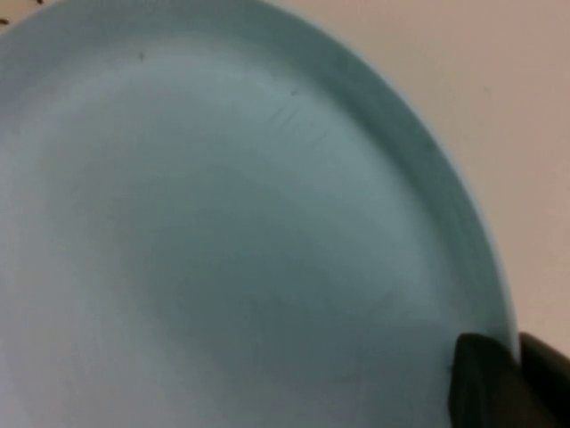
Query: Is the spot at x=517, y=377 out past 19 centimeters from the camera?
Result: no
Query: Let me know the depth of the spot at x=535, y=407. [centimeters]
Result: 8.6 centimeters
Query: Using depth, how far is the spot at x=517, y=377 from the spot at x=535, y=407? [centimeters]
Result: 0.9 centimeters
